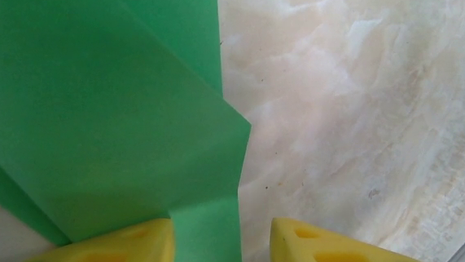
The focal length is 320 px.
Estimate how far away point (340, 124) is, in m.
0.13
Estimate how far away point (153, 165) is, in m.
0.08
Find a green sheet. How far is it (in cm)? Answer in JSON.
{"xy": [101, 124], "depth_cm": 6.6}
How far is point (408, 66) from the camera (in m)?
0.15
